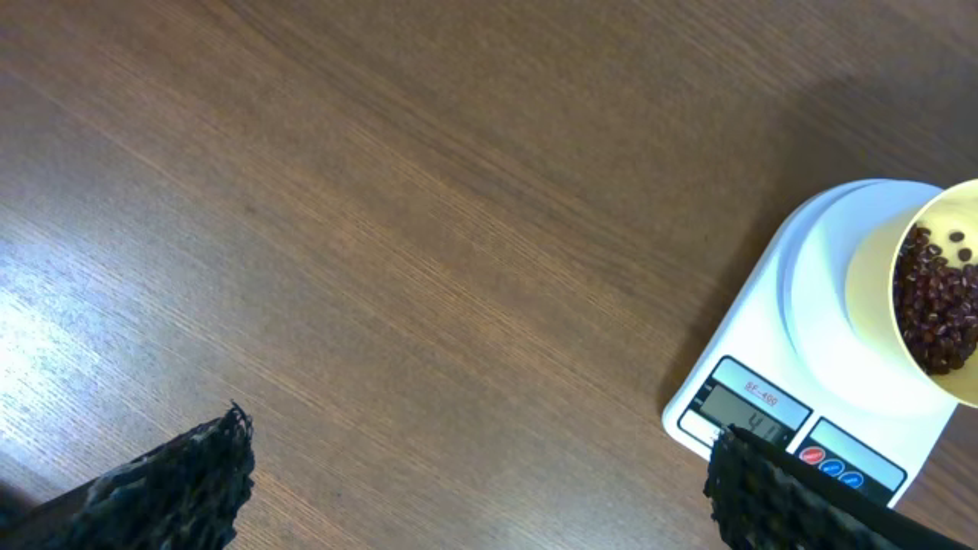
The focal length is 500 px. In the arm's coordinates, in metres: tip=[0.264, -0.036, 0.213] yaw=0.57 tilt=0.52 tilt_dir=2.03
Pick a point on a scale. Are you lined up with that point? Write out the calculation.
Scale: pixel (789, 381)
Spot straight below the gripper: (465, 350)
Gap right in the picture ≈ 0.202 m
Gap up in the picture ≈ -0.017 m
Picture right, in the arm's axes = (cos(yaw), sin(yaw)) = (cos(0.57), sin(0.57)) = (0.842, 0.540)
Picture up, in the arm's axes = (-sin(yaw), cos(yaw)) = (-0.540, 0.842)
Move = gap right * picture right + gap up * picture up = 0.202 * (0.842, 0.540) + (-0.017) * (-0.540, 0.842) = (0.179, 0.095) m
Target = tip + move = (0.264, -0.036) + (0.179, 0.095) = (0.443, 0.059) m
Distance to move = sqrt(0.179^2 + 0.095^2) = 0.203 m
Lined up (within 0.02 m)? 0.203 >= 0.02, so no
